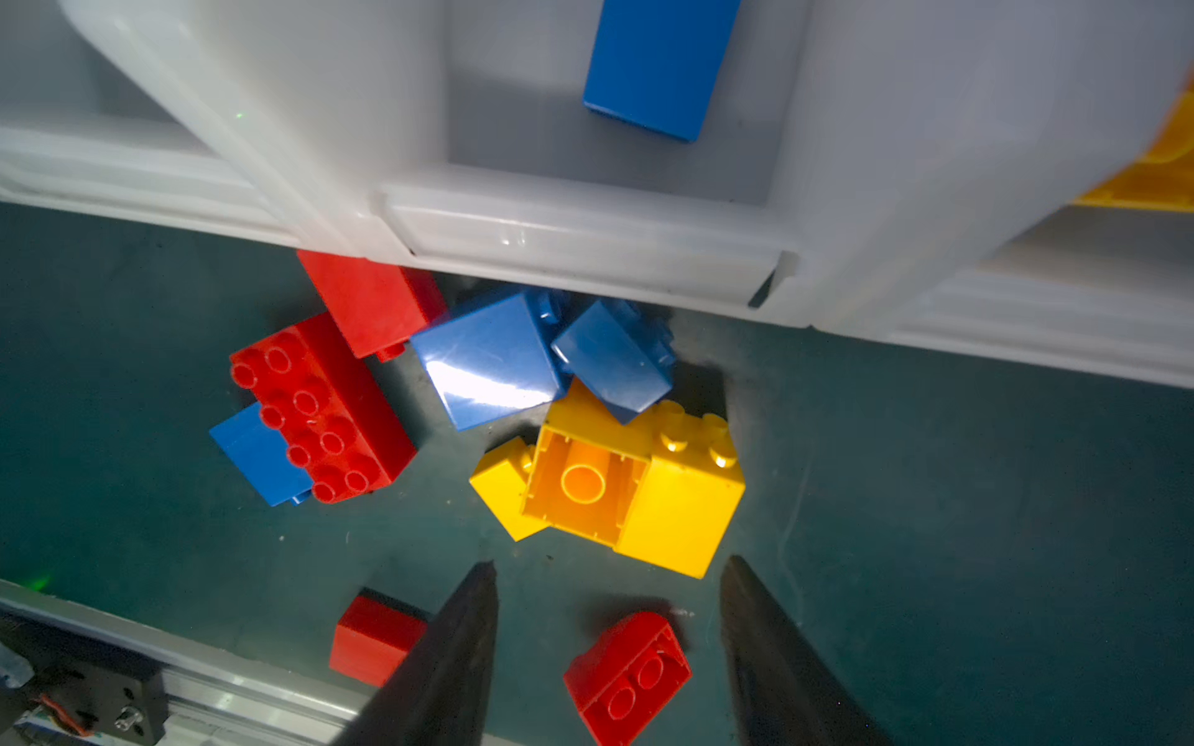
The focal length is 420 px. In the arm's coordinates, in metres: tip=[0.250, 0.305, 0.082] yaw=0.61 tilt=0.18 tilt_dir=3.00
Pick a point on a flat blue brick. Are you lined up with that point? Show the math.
Flat blue brick: pixel (259, 459)
Spot straight below the gripper: (608, 491)
Error right in the picture ~ -0.142 m
Error up in the picture ~ -0.015 m, ignoring height (the point only appears above the landing spot because of the viewpoint)
Picture right, in the arm's axes = (cos(yaw), sin(yaw)) = (cos(0.61), sin(0.61)) = (0.820, 0.573)
Picture up, in the arm's axes = (-sin(yaw), cos(yaw)) = (-0.573, 0.820)
Move = error right * picture right + error up * picture up = -0.142 * (0.820, 0.573) + (-0.015) * (-0.573, 0.820) = (-0.108, -0.094) m
New position = tip + move = (0.250, 0.305) + (-0.108, -0.094) = (0.142, 0.211) m
Length of the move = sqrt((-0.108)**2 + (-0.094)**2) = 0.143 m
Lined up (within 0.02 m)? 0.143 >= 0.02, so no
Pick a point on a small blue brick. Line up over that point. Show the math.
Small blue brick: pixel (614, 361)
Spot straight below the gripper: (608, 491)
Error right in the picture ~ 0.001 m
Error up in the picture ~ 0.037 m
Picture right, in the arm's axes = (cos(yaw), sin(yaw)) = (cos(0.61), sin(0.61)) = (0.820, 0.573)
Picture up, in the arm's axes = (-sin(yaw), cos(yaw)) = (-0.573, 0.820)
Move = error right * picture right + error up * picture up = 0.001 * (0.820, 0.573) + 0.037 * (-0.573, 0.820) = (-0.020, 0.031) m
New position = tip + move = (0.250, 0.305) + (-0.020, 0.031) = (0.230, 0.336) m
Length of the move = sqrt((-0.020)**2 + 0.031**2) = 0.037 m
Lined up to begin with (within 0.02 m)? 0.037 >= 0.02, so no
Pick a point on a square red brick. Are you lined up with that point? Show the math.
Square red brick: pixel (369, 303)
Spot straight below the gripper: (608, 491)
Error right in the picture ~ -0.082 m
Error up in the picture ~ 0.046 m
Picture right, in the arm's axes = (cos(yaw), sin(yaw)) = (cos(0.61), sin(0.61)) = (0.820, 0.573)
Picture up, in the arm's axes = (-sin(yaw), cos(yaw)) = (-0.573, 0.820)
Move = error right * picture right + error up * picture up = -0.082 * (0.820, 0.573) + 0.046 * (-0.573, 0.820) = (-0.094, -0.009) m
New position = tip + move = (0.250, 0.305) + (-0.094, -0.009) = (0.156, 0.296) m
Length of the move = sqrt((-0.094)**2 + (-0.009)**2) = 0.094 m
Lined up (within 0.02 m)? 0.094 >= 0.02, so no
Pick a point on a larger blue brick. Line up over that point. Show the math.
Larger blue brick: pixel (492, 368)
Spot straight below the gripper: (608, 491)
Error right in the picture ~ -0.035 m
Error up in the picture ~ 0.033 m
Picture right, in the arm's axes = (cos(yaw), sin(yaw)) = (cos(0.61), sin(0.61)) = (0.820, 0.573)
Picture up, in the arm's axes = (-sin(yaw), cos(yaw)) = (-0.573, 0.820)
Move = error right * picture right + error up * picture up = -0.035 * (0.820, 0.573) + 0.033 * (-0.573, 0.820) = (-0.048, 0.007) m
New position = tip + move = (0.250, 0.305) + (-0.048, 0.007) = (0.202, 0.312) m
Length of the move = sqrt((-0.048)**2 + 0.007**2) = 0.049 m
Lined up to begin with (within 0.02 m)? 0.049 >= 0.02, so no
